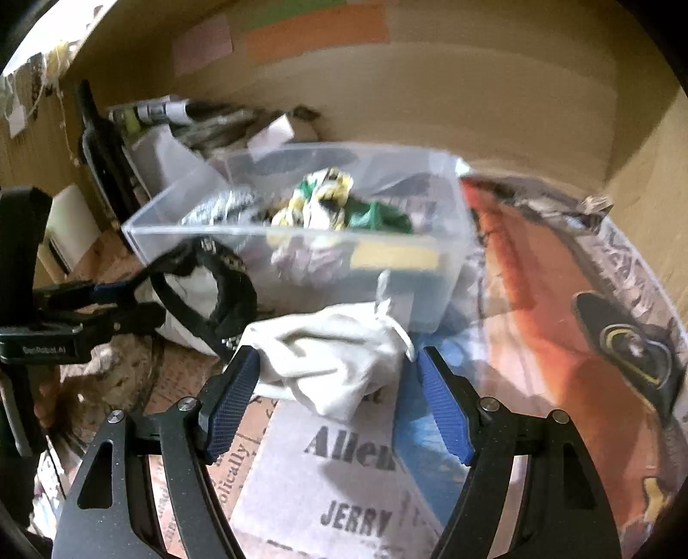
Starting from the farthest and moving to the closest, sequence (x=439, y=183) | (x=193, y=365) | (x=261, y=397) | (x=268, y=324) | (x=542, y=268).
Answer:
(x=439, y=183), (x=542, y=268), (x=193, y=365), (x=261, y=397), (x=268, y=324)

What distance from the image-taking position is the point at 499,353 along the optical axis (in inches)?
5.51

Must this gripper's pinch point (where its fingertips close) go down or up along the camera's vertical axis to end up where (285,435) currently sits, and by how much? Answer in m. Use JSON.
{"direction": "down", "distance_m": 0.042}

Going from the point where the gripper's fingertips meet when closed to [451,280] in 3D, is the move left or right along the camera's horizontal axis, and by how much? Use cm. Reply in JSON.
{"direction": "right", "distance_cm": 5.7}

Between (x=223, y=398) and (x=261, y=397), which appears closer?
(x=223, y=398)

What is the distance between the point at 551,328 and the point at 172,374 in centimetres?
27.2

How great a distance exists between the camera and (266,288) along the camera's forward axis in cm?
17.4

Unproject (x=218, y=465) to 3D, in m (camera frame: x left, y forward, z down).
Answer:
(0.063, 0.107, 0.096)

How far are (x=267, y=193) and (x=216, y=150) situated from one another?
3.77 inches

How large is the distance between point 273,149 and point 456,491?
31.8cm

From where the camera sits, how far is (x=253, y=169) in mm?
294

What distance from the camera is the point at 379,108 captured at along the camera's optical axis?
0.288m

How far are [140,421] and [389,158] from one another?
271mm

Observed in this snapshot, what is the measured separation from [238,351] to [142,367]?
126mm

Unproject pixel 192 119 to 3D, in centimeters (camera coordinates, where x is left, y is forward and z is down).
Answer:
(18.7, 25.7, -21.4)

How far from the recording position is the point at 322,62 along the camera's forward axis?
26.0 centimetres

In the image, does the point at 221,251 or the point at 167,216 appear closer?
the point at 221,251

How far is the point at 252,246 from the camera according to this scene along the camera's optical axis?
14.4cm

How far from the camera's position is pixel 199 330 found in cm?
12.6

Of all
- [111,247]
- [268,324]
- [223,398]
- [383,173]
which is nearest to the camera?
[223,398]

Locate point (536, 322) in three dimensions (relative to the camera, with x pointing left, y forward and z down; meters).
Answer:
(-0.144, 0.151, 0.027)

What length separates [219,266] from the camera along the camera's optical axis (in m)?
0.125

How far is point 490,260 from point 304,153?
21.1cm

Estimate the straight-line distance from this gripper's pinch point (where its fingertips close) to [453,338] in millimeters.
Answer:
77

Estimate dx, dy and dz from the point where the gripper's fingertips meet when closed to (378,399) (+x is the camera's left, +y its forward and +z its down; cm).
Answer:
(-2.1, 0.3, 2.5)

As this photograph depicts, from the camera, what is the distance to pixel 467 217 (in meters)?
0.129

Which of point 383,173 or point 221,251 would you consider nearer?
point 221,251
